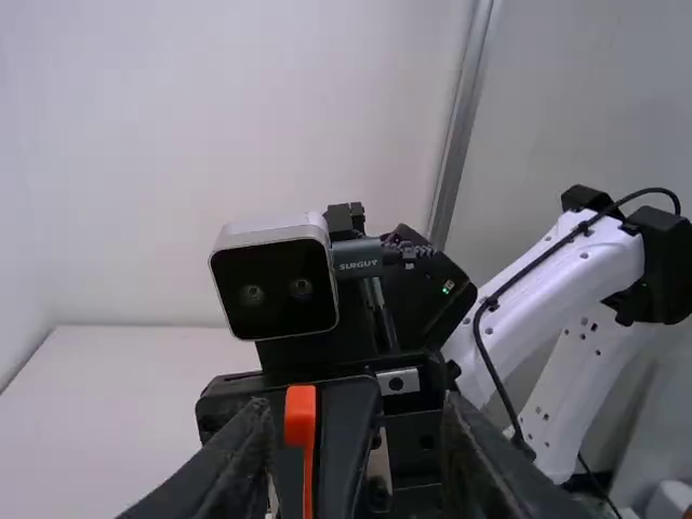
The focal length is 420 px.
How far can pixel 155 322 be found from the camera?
91.9cm

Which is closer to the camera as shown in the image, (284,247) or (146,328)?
(284,247)

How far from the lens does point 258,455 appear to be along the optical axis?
0.08 m

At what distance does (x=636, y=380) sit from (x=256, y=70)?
1296 mm

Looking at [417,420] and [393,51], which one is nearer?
[417,420]

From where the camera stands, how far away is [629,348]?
0.39 metres

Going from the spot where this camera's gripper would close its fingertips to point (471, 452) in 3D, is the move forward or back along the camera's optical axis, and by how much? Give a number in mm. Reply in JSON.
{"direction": "back", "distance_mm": 25}

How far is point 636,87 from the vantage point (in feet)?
2.81

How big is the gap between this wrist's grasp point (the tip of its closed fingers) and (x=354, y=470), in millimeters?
41

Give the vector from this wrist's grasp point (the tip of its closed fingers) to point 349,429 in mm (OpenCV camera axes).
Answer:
(-2, 21, 45)

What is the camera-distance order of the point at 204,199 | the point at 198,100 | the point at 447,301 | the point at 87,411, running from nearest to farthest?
the point at 447,301 < the point at 87,411 < the point at 198,100 < the point at 204,199

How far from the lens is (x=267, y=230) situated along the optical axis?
0.512 ft

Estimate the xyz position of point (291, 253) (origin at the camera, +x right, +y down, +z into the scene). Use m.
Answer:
(-0.023, -0.004, 0.151)

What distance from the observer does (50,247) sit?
2.640 ft

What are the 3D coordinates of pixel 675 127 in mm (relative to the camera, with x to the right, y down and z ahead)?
(698, -298, 911)

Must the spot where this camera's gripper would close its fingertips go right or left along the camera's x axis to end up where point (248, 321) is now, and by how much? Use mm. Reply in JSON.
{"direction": "left", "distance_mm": 42}

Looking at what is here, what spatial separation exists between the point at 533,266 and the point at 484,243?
2.103ft

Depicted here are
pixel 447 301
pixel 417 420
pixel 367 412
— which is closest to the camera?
pixel 367 412

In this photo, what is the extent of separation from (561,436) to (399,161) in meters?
0.61

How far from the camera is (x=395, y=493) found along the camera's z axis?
0.17 m

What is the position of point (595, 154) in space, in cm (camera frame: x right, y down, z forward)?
(51.8, -23.7, 90.4)

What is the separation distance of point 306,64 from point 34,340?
73.3cm

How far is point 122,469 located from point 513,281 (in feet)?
1.93

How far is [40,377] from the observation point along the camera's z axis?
0.73 meters

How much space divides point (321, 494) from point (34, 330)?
91.4 centimetres

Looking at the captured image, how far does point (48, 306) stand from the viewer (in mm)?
847

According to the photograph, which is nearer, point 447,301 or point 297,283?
point 297,283
